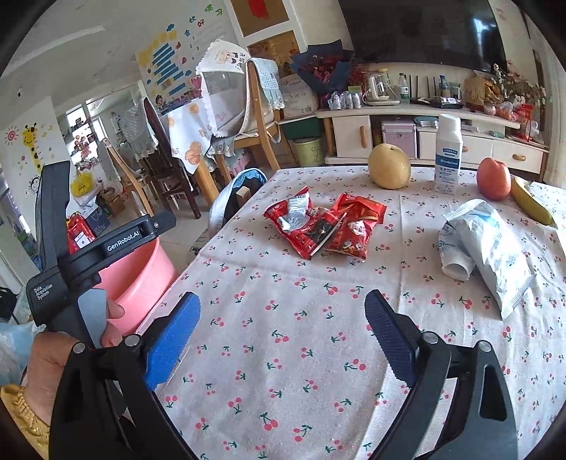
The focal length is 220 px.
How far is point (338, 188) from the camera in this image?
39.4cm

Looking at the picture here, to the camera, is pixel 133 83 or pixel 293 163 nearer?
pixel 293 163

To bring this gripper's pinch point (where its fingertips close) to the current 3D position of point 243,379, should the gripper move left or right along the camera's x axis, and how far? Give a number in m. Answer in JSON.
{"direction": "left", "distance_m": 0.040}

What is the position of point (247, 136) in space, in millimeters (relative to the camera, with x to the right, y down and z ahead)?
(-240, -627, 1290)

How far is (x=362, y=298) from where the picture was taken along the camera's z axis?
0.210 metres

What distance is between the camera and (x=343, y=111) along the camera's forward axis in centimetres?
115.0

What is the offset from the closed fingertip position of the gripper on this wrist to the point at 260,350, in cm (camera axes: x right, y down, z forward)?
(-2.5, 7.8, 6.3)

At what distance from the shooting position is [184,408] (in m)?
0.148

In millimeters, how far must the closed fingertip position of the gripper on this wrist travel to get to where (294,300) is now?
109

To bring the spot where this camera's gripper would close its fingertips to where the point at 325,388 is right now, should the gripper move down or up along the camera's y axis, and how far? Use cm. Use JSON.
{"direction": "down", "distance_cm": 9.3}

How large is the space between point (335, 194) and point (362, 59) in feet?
4.507

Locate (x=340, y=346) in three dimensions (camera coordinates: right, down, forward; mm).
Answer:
(51, 102, 176)

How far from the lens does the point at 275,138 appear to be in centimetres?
145.2

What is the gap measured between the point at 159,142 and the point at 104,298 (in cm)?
132.5

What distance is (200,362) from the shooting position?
19.1cm

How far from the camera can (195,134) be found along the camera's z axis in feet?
3.807

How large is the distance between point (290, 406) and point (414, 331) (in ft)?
0.443

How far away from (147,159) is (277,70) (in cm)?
112.6

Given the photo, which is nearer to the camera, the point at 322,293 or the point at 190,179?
the point at 322,293

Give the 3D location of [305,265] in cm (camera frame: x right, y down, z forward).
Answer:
(2.6, 3.9, 26.9)

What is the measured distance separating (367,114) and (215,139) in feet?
3.306

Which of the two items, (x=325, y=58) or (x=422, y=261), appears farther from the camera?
(x=325, y=58)

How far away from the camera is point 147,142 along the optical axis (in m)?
1.077

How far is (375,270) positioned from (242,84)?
1.306m

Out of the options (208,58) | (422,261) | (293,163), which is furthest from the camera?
(293,163)

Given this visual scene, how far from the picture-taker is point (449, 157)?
26.2cm

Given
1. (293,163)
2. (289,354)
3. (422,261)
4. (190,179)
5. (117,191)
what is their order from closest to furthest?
1. (289,354)
2. (422,261)
3. (190,179)
4. (293,163)
5. (117,191)
